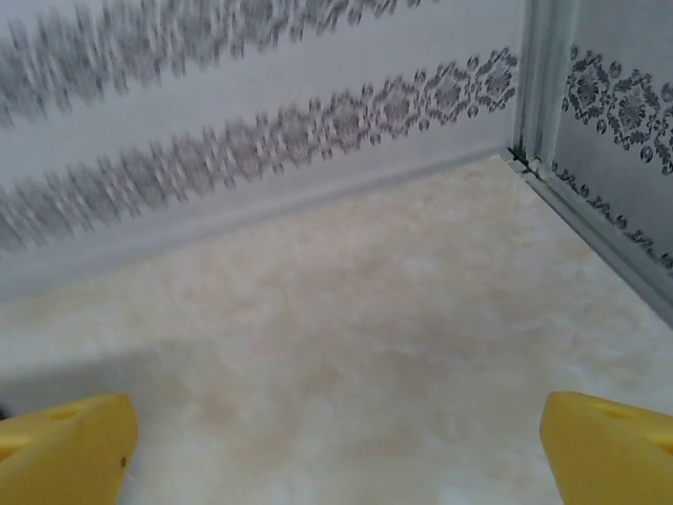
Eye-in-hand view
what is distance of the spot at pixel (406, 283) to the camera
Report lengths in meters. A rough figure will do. 0.37m
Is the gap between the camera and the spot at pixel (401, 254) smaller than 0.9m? Yes
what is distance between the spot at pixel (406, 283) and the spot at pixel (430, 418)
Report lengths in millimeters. 126mm
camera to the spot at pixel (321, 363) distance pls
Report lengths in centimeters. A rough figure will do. 33cm
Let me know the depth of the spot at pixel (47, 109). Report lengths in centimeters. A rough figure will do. 40cm
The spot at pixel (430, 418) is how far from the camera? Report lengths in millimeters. 281mm
